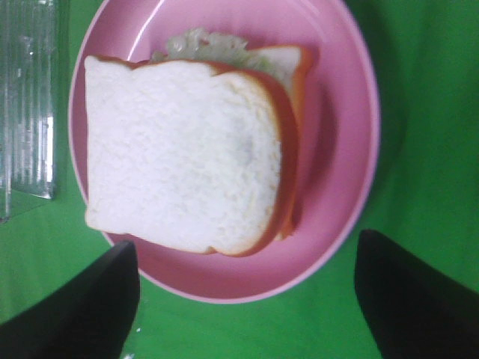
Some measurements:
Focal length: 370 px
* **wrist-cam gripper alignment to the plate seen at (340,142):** 57 mm to the right, then 11 mm up
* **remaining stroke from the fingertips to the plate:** 95 mm
